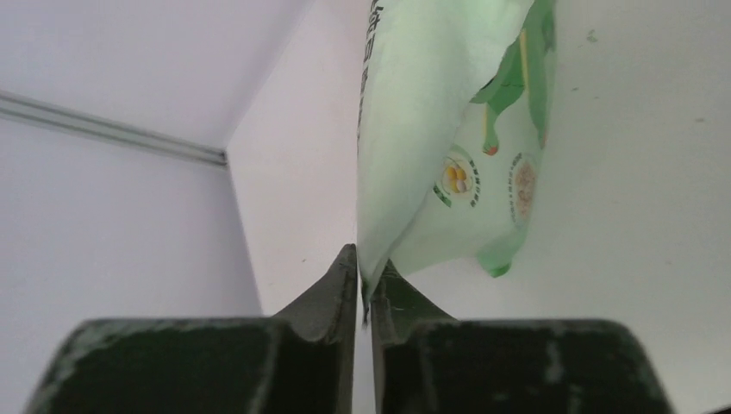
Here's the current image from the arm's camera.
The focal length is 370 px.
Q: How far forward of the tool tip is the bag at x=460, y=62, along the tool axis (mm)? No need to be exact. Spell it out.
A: Fifty-one millimetres
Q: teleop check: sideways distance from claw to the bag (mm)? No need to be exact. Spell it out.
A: Right thirty-seven millimetres
